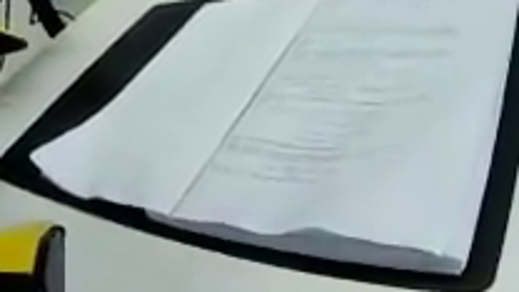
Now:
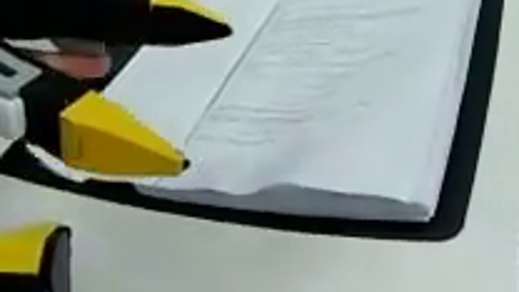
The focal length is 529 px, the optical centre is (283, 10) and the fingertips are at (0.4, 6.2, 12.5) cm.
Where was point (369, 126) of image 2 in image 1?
[399, 172]
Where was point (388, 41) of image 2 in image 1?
[417, 83]
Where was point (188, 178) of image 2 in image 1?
[206, 210]
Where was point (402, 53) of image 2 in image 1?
[433, 98]
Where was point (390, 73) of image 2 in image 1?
[420, 118]
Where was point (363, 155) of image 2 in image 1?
[394, 202]
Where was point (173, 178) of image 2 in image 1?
[189, 209]
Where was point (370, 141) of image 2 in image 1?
[401, 187]
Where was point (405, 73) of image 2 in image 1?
[436, 119]
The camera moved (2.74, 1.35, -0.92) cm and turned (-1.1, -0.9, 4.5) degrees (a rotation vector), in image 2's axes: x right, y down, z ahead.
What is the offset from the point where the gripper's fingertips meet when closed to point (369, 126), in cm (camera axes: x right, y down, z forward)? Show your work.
In image 1: (399, 172)
Lens distortion: too large to triangulate
Depth by eye ~ 28.5 cm
Right of the camera ~ 4.7 cm
Down from the camera ~ 6.4 cm
From the fingertips = (right, down, depth) - fingertips = (4.7, 6.4, 28.5) - (0.4, 6.2, 12.5) = (4.3, 0.2, 16.0) cm
Would the fingertips close on that exact spot? no
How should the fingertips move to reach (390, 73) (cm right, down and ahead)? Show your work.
In image 1: (420, 118)
Lens distortion: too large to triangulate
Depth by eye ~ 31.8 cm
Right of the camera ~ 6.6 cm
Down from the camera ~ 3.9 cm
From the fingertips = (right, down, depth) - fingertips = (6.6, 3.9, 31.8) - (0.4, 6.2, 12.5) = (6.2, -2.3, 19.3) cm
Would the fingertips close on that exact spot? no
